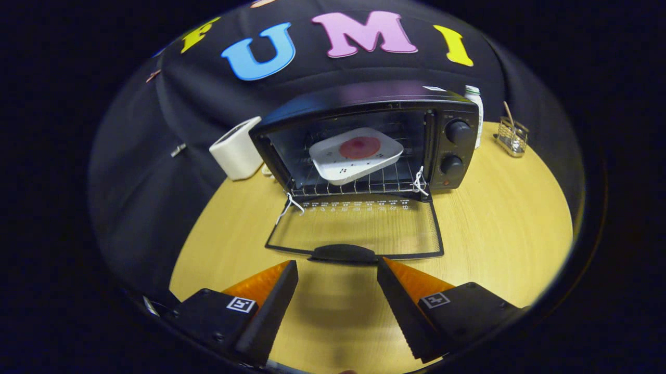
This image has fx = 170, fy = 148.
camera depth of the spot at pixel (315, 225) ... 30.7cm
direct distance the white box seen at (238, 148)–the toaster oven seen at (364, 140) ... 34.7cm
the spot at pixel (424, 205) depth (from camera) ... 27.9cm
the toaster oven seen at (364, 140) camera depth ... 32.8cm
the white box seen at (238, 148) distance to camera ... 40.8cm
